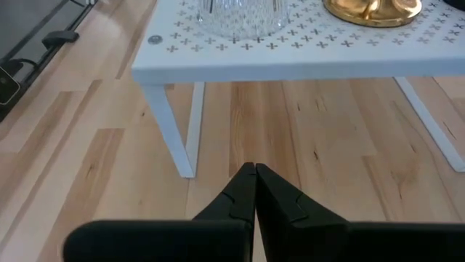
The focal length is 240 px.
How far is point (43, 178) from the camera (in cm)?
26.3
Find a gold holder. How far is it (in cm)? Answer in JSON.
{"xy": [368, 13], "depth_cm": 15.6}
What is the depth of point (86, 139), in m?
0.29
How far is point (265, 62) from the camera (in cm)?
13.9
